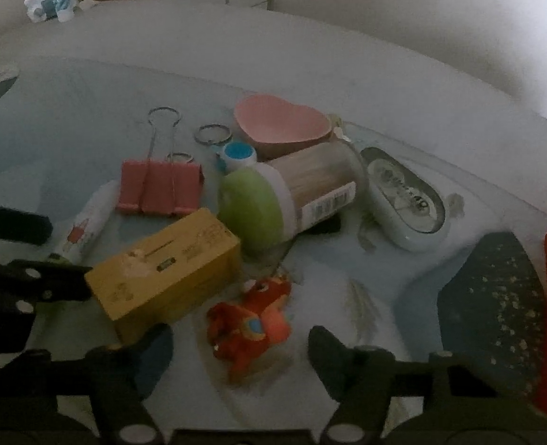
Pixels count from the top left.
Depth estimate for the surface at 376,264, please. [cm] 20.5 cm.
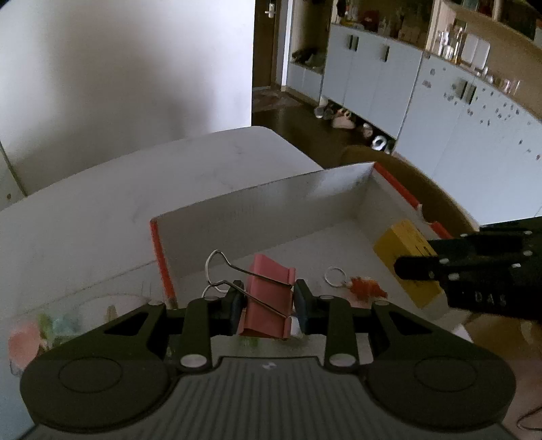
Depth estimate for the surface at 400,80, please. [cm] 144.7 cm.
